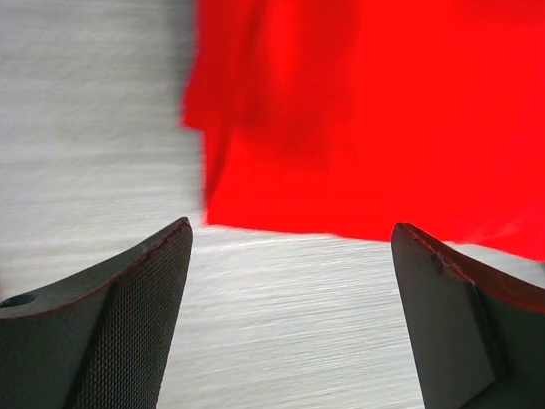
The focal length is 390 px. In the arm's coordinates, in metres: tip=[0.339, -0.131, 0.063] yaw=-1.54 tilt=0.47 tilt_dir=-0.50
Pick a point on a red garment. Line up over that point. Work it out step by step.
Red garment: at (424, 80)
Spot straight below the gripper: (275, 180)
Gap right in the image ~ 0.070 m
Gap up in the image ~ 0.043 m
Image right, in the arm's axes = (cos(yaw), sin(yaw)) = (cos(-1.54), sin(-1.54)) = (0.031, -1.000)
Image up, in the arm's axes = (-sin(yaw), cos(yaw)) = (1.000, 0.031)
Move = gap right * image right + gap up * image up = 0.070 * (0.031, -1.000) + 0.043 * (1.000, 0.031) = (0.045, -0.069) m
Goal = tip + move = (0.339, -0.131) + (0.045, -0.069) = (0.384, -0.200) m
Distance to move = sqrt(0.045**2 + (-0.069)**2) = 0.082 m
Lined up to begin with (within 0.02 m)? 0.082 >= 0.02, so no
